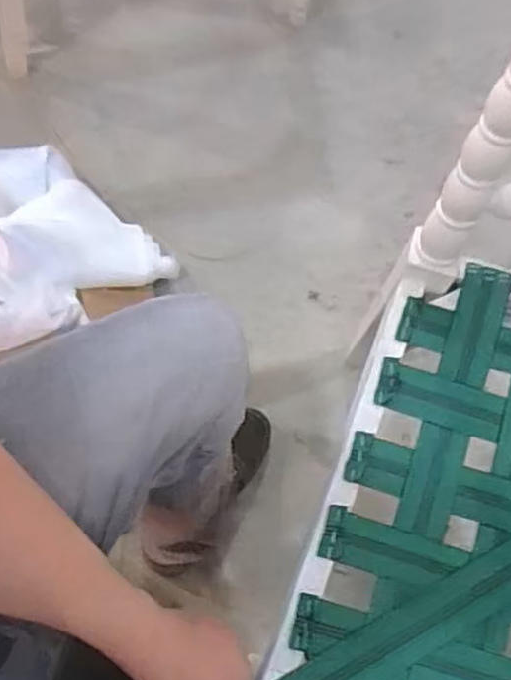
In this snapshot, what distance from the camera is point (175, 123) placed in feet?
4.139

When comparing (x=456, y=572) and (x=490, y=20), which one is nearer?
(x=456, y=572)

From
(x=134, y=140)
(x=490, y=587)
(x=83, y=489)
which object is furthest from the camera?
(x=134, y=140)

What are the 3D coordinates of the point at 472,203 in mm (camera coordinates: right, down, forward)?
(180, -107, 616)

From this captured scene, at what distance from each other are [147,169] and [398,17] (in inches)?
21.07

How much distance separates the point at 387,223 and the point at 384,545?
2.371 ft

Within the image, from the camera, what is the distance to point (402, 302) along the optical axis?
69.1cm

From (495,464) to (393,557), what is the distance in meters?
0.129

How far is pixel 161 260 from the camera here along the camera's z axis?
1.095 metres

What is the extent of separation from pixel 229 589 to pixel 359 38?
984 millimetres

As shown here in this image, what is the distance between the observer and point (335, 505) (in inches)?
23.69

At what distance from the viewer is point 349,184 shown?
124.0cm

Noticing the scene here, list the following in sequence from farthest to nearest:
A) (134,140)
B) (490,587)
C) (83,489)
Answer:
1. (134,140)
2. (490,587)
3. (83,489)

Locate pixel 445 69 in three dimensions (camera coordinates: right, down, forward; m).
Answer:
(0.318, -0.440, 1.284)

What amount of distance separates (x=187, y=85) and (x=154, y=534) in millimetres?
798

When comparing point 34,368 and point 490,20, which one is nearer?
point 34,368

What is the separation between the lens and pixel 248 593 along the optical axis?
3.202ft

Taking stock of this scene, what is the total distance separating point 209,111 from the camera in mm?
1282

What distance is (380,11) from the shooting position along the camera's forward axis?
1.371 meters

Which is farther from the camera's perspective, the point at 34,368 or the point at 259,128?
the point at 259,128

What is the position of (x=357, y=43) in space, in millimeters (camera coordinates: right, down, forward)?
(180, -508, 1351)

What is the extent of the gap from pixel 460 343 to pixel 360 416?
4.80 inches

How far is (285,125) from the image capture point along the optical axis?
1.284 metres
